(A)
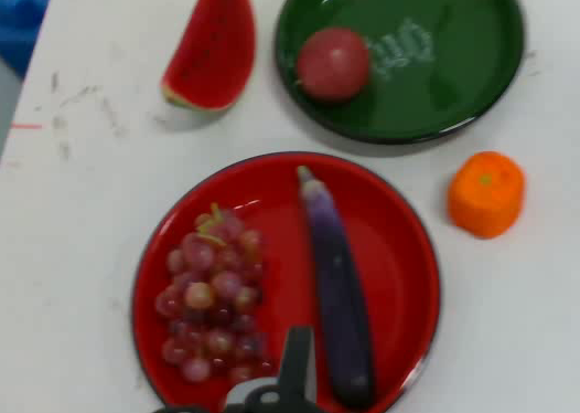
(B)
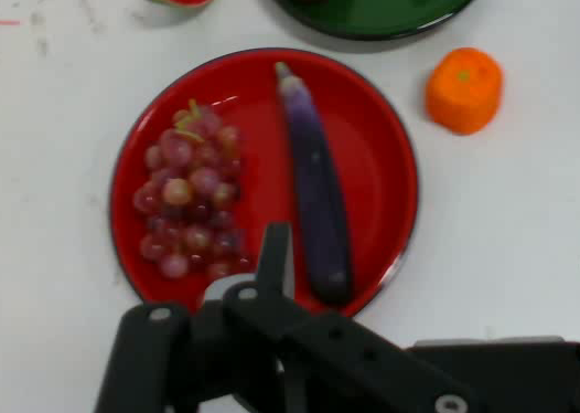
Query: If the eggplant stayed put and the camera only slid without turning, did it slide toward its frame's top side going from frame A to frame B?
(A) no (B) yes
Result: A
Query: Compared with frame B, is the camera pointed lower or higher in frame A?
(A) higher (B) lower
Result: A
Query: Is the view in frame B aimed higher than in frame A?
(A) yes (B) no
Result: B
